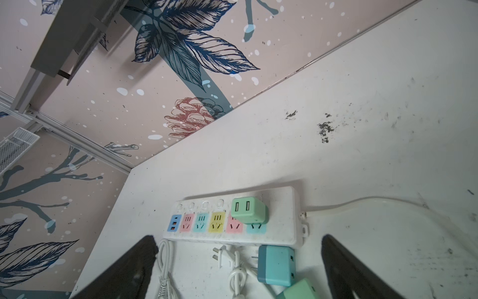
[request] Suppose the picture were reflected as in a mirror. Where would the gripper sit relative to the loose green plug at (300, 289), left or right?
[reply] right
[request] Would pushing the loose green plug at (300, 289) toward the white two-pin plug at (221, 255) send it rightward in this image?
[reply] no
